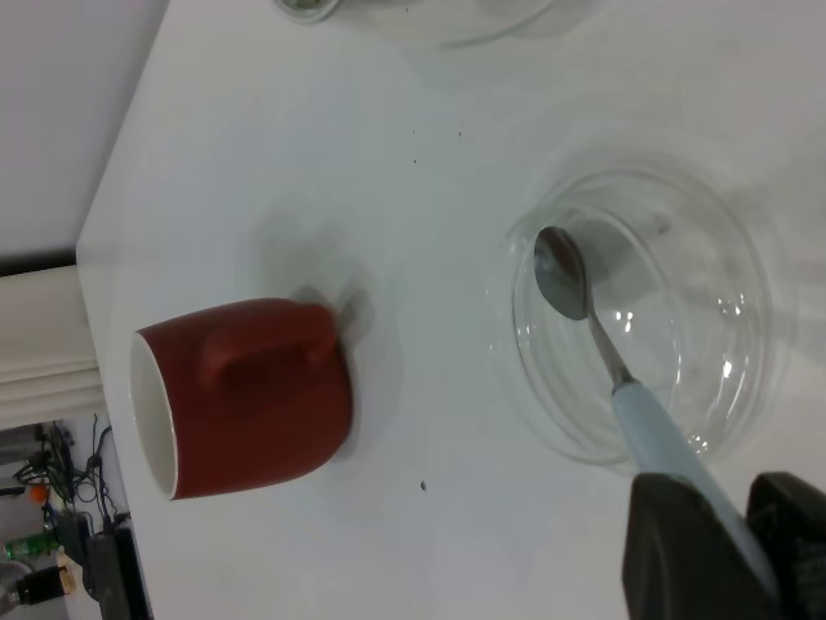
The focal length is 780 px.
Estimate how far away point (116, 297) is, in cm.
79.1
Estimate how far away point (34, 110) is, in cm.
62.5
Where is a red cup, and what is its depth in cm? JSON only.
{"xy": [239, 386], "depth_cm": 34.7}
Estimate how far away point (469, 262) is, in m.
0.288
